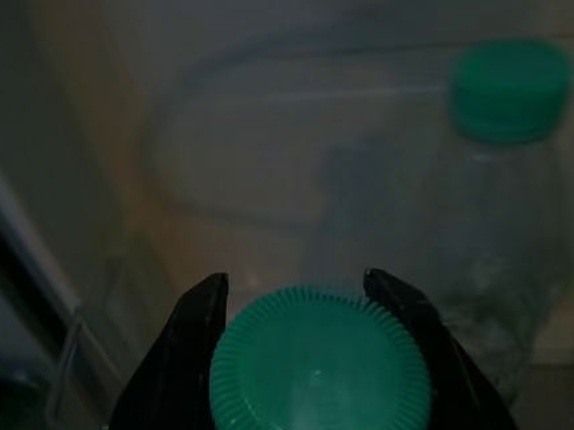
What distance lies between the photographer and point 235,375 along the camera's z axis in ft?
0.229

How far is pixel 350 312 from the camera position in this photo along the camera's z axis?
0.259 feet

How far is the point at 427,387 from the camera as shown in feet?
0.242

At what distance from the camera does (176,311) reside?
0.091 metres

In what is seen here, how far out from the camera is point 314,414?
0.067m

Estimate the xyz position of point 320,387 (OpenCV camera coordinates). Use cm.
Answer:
(0.4, 2.2, 6.9)

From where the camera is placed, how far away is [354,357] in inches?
2.87

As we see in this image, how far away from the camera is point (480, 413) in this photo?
0.073m

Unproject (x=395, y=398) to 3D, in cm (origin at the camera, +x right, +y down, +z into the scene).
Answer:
(1.4, 2.4, 7.0)

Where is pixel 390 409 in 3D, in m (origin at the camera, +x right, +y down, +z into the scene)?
(0.013, 0.025, 0.069)

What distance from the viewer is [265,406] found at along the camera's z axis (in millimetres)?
67

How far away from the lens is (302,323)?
77mm
